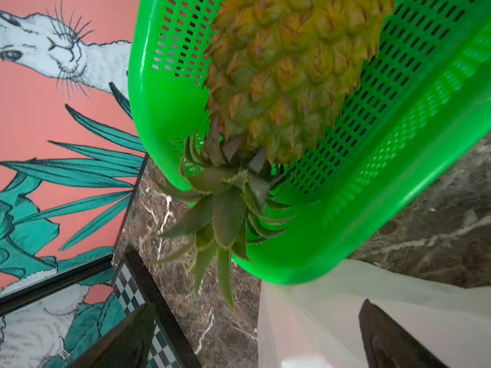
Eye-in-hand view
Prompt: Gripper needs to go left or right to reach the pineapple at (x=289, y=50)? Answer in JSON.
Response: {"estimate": "right"}

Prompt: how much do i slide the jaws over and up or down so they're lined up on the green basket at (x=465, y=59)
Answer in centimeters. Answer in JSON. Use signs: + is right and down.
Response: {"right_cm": 13.3, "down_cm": -9.9}

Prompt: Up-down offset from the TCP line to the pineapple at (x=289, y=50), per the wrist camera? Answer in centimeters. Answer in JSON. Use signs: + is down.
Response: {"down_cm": -10.1}

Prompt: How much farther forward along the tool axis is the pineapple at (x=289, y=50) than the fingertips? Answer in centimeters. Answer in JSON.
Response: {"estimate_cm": 7.1}

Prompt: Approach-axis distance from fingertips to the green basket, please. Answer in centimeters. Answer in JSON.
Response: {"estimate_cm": 9.4}

